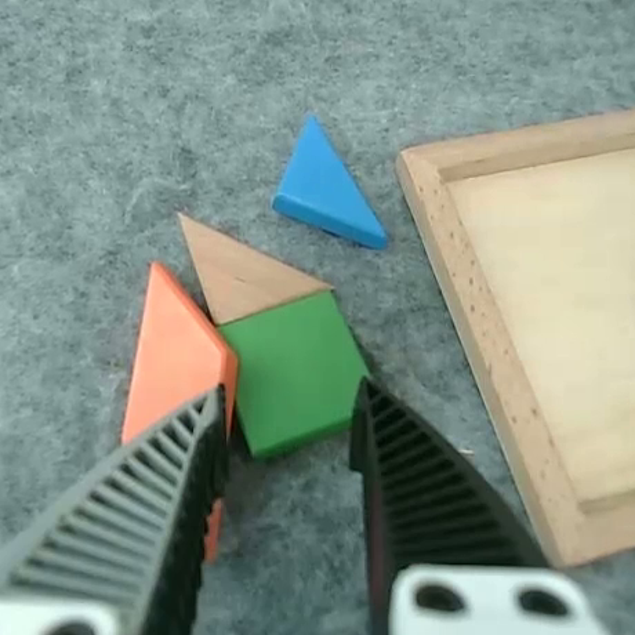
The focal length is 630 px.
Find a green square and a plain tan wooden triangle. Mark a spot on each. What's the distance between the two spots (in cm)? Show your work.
Green square: pixel (303, 370), depth ≈ 15.5 cm
Plain tan wooden triangle: pixel (245, 282), depth ≈ 15.8 cm
Difference across the image ≈ 2.6 cm
Depth difference = 15.8 - 15.5 = 0.3 cm
Distance = sqrt(difference across the image^2 + depth difference^2) = sqrt(2.6^2 + 0.3^2) = 2.6 cm
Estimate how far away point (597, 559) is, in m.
0.153
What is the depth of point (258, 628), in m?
0.144
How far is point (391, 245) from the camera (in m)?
0.182
